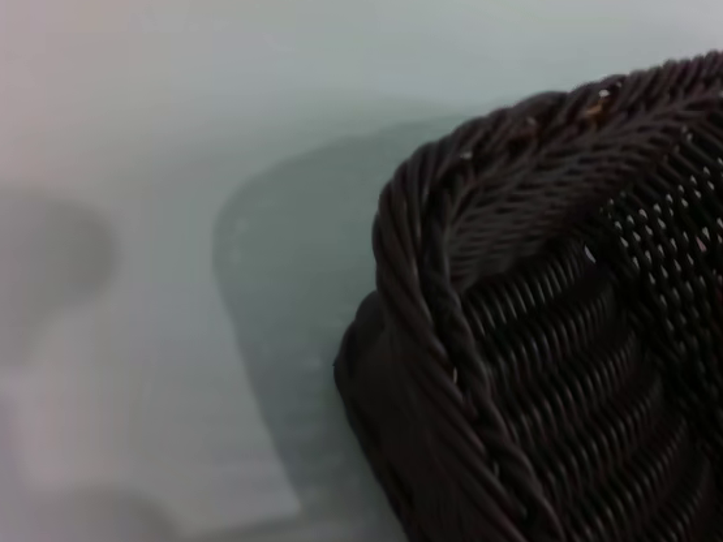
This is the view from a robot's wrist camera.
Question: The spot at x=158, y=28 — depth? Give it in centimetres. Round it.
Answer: approximately 30 cm

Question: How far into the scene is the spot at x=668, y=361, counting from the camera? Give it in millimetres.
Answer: approximately 338 mm

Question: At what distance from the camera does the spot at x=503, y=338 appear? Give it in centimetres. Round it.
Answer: approximately 30 cm

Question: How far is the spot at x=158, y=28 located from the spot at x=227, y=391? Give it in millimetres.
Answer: approximately 139 mm

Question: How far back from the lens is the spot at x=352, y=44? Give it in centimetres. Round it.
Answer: approximately 34 cm

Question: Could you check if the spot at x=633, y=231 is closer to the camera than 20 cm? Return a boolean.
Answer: false

